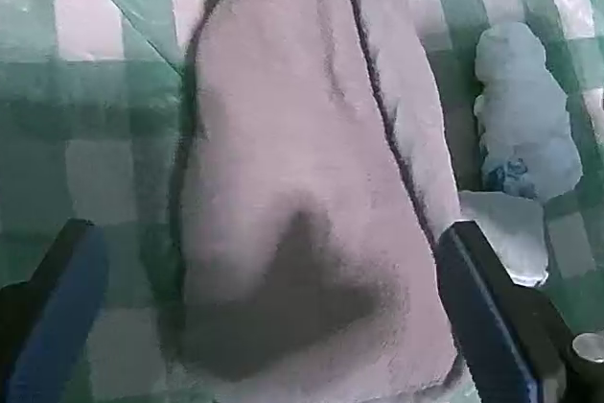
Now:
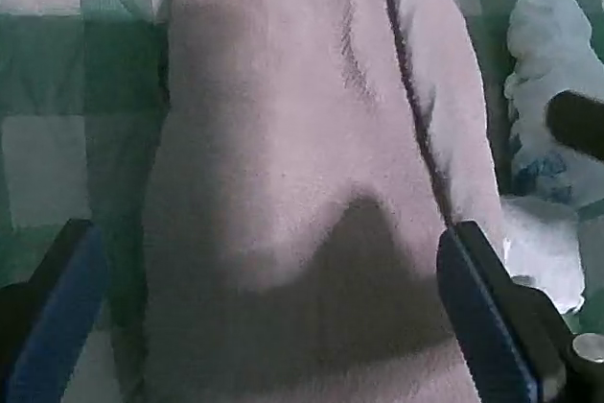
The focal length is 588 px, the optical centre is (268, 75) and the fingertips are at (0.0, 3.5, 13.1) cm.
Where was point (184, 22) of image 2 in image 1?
[205, 63]
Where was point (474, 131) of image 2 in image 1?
[433, 140]
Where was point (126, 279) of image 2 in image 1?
[166, 268]
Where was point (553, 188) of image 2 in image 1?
[519, 187]
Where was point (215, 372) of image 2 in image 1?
[240, 335]
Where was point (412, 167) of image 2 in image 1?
[389, 170]
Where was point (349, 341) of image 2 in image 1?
[344, 300]
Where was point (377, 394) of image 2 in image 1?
[369, 341]
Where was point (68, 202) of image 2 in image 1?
[119, 207]
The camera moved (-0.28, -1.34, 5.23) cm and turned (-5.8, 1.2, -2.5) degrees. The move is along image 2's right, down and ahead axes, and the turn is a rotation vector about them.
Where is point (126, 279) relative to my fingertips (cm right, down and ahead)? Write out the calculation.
Match in image 1: (166, 268)
Lens distortion: large, but it has little effect on this depth
With the camera's turn undone = (166, 268) rotated by (5.8, -1.2, 2.5) degrees = (149, 200)
Shift in y = 200 - 279 = -79 px
Pixels from centre = 200 - 75 = 125 px
Depth = (focal length * move down - pixels from centre * move ahead) / shift = (588 * (-1.34) - 125 * 5.23) / (-79) = (-787.92 - 653.75) / (-79) = -1441.67 / (-79) = 18.2 cm
Right of the camera ≈ -4.7 cm
Down from the camera ≈ 6.8 cm
From the fingertips = (right, down, depth) - fingertips = (-4.7, 6.8, 18.2) - (0.0, 3.5, 13.1) = (-4.7, 3.3, 5.1) cm
Would the fingertips close on that exact spot? no
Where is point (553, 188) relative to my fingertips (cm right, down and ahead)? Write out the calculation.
Match in image 1: (519, 187)
Lens distortion: too large to triangulate
Depth by eye ≈ 21.4 cm
Right of the camera ≈ 11.5 cm
Down from the camera ≈ 4.6 cm
From the fingertips = (right, down, depth) - fingertips = (11.5, 4.6, 21.4) - (0.0, 3.5, 13.1) = (11.5, 1.1, 8.3) cm
Would the fingertips close on that exact spot? no
